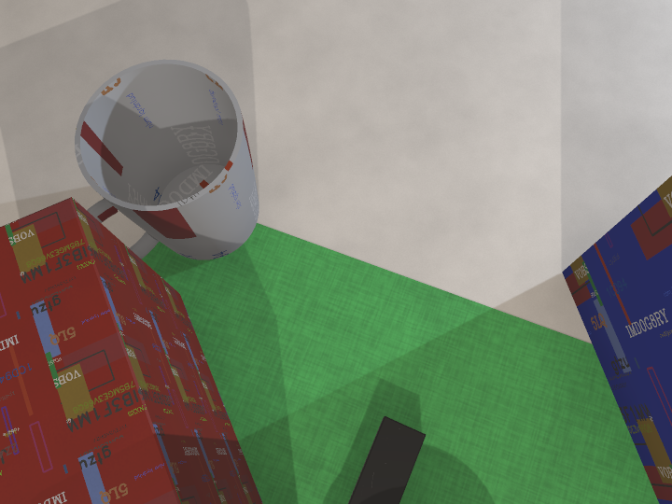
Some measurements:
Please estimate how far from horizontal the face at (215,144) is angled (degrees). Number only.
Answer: 85
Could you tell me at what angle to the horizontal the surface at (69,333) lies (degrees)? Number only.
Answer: 0
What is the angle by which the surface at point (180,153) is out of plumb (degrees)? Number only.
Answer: 5
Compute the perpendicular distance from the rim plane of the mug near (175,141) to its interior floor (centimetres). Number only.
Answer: 10.7
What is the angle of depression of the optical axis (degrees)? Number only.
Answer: 72
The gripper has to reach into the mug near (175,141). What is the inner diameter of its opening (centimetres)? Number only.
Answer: 8.2
